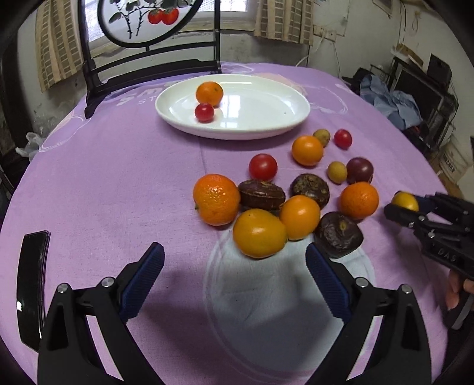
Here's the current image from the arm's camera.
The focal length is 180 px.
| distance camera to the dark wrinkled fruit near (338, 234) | 5 inches |
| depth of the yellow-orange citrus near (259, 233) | 5 inches |
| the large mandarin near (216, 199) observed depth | 5 inches |
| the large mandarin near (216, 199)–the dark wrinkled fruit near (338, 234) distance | 4 inches |
